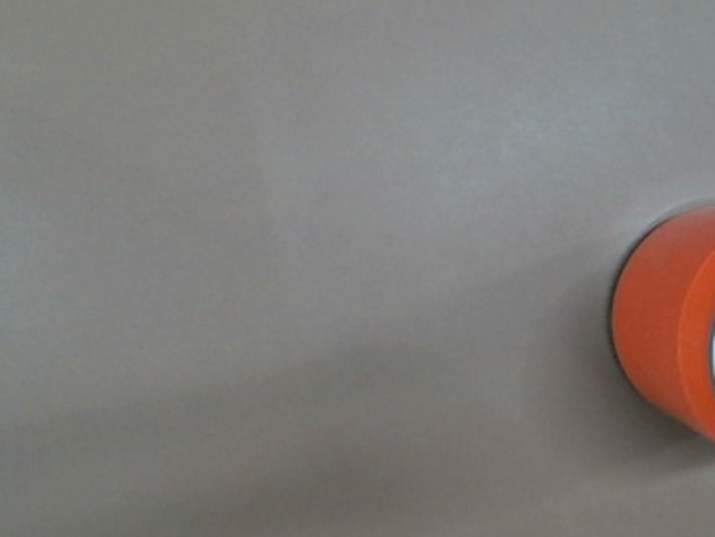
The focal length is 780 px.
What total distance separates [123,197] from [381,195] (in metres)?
0.213

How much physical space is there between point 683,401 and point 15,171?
55.0 centimetres

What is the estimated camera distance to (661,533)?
0.641m

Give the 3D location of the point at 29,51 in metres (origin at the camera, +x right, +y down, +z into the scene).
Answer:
(-0.263, -0.174, 0.658)

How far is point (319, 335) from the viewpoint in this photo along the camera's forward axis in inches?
25.76

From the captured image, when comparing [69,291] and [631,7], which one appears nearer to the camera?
[631,7]

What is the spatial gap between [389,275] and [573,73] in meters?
0.221

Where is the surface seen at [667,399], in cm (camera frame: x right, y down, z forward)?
(22.1, 9.3, 53.1)

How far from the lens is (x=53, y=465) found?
678 millimetres

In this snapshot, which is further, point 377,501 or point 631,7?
point 377,501

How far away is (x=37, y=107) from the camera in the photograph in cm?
66.0

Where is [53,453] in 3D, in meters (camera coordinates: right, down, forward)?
(-0.262, 0.161, 0.677)

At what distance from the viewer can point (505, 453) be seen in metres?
0.648

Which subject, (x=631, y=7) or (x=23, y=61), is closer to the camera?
(x=631, y=7)

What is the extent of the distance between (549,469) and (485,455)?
0.057 m

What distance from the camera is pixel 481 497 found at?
0.652 m

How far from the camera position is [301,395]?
2.161 ft

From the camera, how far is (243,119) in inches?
25.51

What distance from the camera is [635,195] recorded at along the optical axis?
24.68 inches

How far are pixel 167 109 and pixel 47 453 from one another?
31.1 centimetres

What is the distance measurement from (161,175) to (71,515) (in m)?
0.306
